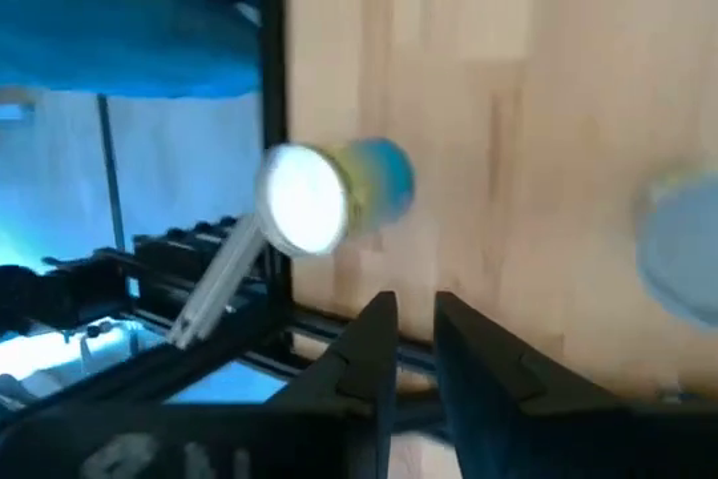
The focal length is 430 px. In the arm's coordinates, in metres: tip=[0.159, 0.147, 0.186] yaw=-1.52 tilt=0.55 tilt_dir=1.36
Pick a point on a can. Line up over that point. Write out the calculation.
Can: pixel (334, 192)
Going straight down, the gripper lands at: (552, 208)
Error right in the image ≈ -0.099 m
Error up in the image ≈ 0.013 m
Image right, in the arm's axes = (cos(yaw), sin(yaw)) = (cos(-1.52), sin(-1.52)) = (0.051, -0.999)
Image up, in the arm's axes = (-sin(yaw), cos(yaw)) = (0.999, 0.051)
Move = error right * image right + error up * image up = -0.099 * (0.051, -0.999) + 0.013 * (0.999, 0.051) = (0.008, 0.100) m
Target = tip + move = (0.159, 0.147) + (0.008, 0.100) = (0.167, 0.247) m
Distance to move = sqrt(0.008^2 + 0.100^2) = 0.100 m
Lined up before the move (within 0.02 m)? 0.100 >= 0.02, so no
